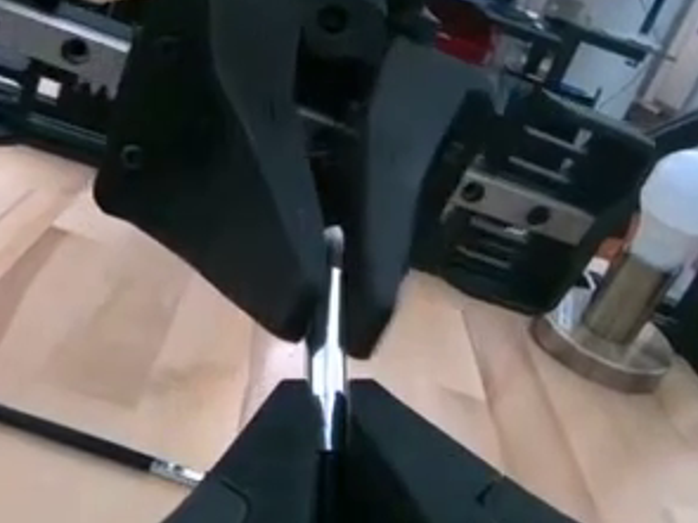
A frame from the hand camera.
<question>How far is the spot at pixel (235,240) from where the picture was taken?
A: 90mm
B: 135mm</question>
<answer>B</answer>
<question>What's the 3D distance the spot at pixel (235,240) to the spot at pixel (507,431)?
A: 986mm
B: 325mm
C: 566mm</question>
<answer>B</answer>
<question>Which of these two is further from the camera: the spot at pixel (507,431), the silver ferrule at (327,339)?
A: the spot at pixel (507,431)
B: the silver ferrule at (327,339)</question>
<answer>A</answer>
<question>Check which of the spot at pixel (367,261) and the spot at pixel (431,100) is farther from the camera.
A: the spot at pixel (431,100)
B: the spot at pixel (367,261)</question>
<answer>A</answer>
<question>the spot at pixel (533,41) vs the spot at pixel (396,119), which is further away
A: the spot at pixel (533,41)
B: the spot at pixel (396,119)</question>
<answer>A</answer>
